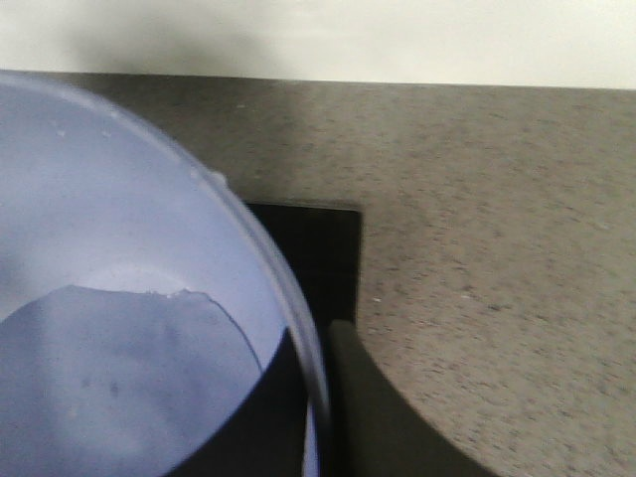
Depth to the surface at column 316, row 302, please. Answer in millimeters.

329

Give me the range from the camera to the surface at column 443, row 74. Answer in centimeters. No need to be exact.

38

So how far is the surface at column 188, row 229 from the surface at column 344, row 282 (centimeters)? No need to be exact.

20

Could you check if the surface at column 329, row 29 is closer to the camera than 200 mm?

no

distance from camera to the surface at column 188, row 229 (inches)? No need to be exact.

6

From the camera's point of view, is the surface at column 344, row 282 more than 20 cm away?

yes

